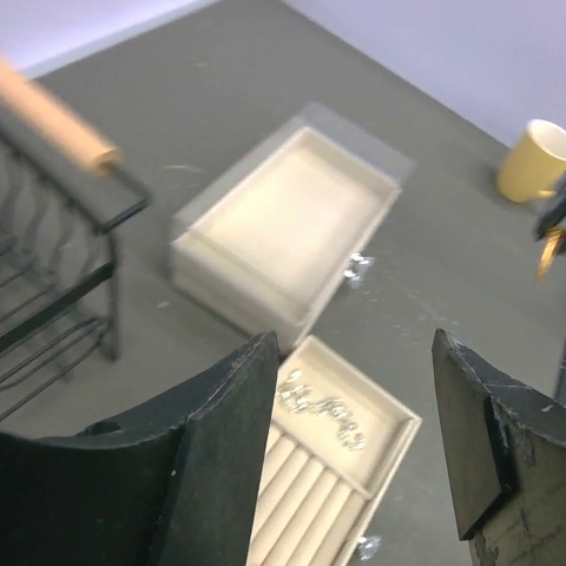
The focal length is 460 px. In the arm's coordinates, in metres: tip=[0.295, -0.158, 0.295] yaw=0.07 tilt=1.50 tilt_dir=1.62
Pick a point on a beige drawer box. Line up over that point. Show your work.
Beige drawer box: pixel (322, 492)
Spot straight below the gripper: (255, 503)
Offset right in the picture ≈ 0.052 m
Offset up in the picture ≈ 0.010 m
Picture right, in the arm's axes = (cos(yaw), sin(yaw)) = (cos(0.07), sin(0.07)) = (0.998, 0.070)
Picture up, in the arm's axes = (-sin(yaw), cos(yaw)) = (-0.070, 0.998)
Move = offset right × picture right + offset up × picture up = 0.052 × (0.998, 0.070) + 0.010 × (-0.070, 0.998) = (0.051, 0.014) m
Target = tip + move = (0.295, -0.158) + (0.051, 0.014) = (0.346, -0.144) m
Length of the move = √(0.051² + 0.014²) = 0.053 m
Lined up before moving (within 0.02 m)? 0.053 ≥ 0.02, so no
